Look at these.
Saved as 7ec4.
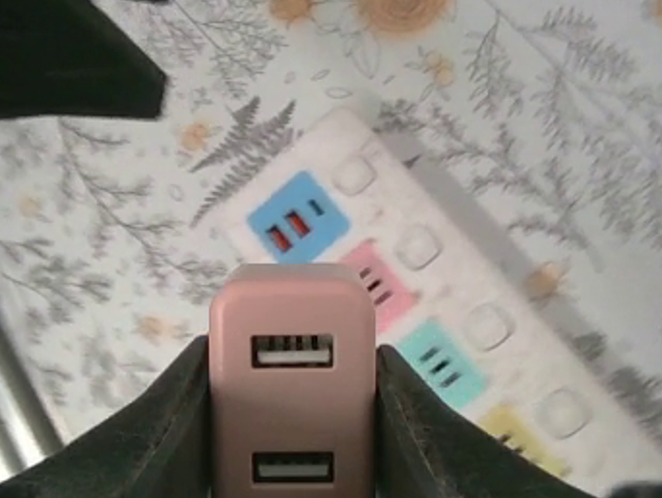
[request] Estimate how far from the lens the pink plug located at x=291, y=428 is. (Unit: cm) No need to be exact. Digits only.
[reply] 11
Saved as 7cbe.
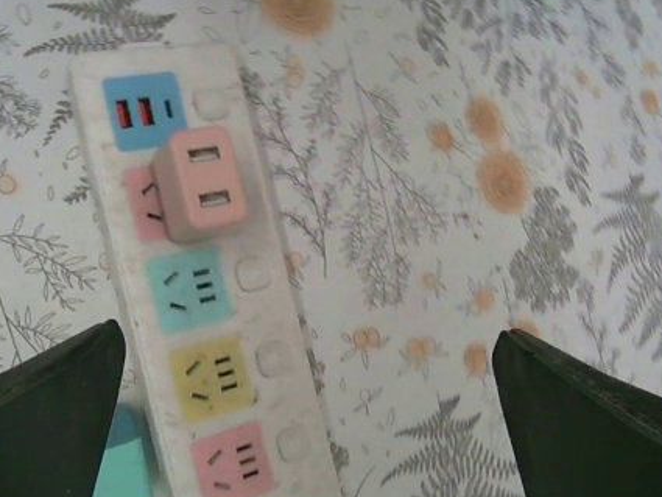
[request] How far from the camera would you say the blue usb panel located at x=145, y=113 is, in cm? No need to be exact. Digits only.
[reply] 28
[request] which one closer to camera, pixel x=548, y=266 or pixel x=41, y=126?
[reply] pixel x=41, y=126
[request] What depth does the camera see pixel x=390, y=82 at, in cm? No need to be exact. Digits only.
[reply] 37
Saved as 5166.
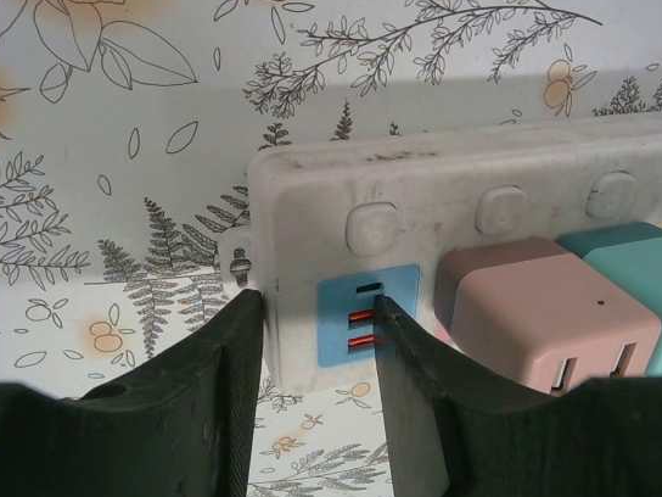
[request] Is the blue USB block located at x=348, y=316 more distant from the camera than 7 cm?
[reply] Yes.
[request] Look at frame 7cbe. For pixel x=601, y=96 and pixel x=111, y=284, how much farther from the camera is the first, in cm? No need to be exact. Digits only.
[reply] 16
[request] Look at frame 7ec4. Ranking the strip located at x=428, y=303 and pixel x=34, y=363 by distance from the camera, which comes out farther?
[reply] pixel x=34, y=363
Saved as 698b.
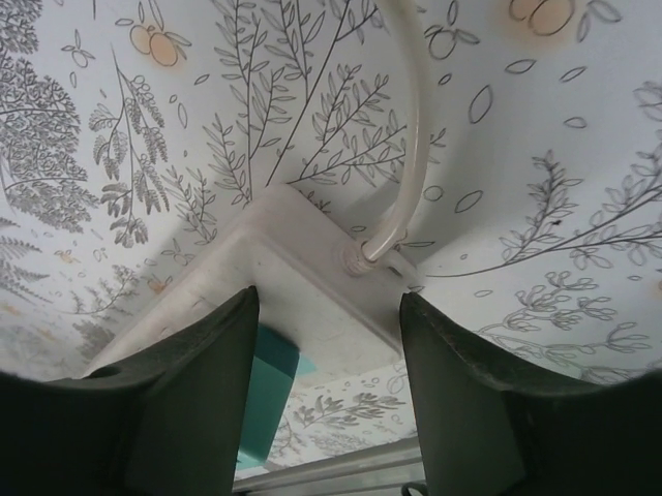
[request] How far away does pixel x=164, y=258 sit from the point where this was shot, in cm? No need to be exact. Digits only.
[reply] 21
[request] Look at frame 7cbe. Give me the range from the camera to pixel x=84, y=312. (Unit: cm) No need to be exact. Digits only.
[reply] 29
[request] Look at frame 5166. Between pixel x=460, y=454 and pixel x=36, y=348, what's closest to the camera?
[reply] pixel x=460, y=454
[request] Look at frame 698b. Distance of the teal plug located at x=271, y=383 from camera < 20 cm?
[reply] Yes.
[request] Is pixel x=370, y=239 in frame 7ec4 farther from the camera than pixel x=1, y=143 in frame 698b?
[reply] Yes.
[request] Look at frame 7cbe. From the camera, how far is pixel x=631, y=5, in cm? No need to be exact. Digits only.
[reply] 48
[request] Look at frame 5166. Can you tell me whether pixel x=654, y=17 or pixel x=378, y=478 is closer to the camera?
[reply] pixel x=654, y=17
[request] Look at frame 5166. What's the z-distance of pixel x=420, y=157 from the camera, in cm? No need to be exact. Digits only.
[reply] 14
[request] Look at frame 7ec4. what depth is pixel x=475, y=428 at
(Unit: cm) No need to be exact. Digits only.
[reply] 10
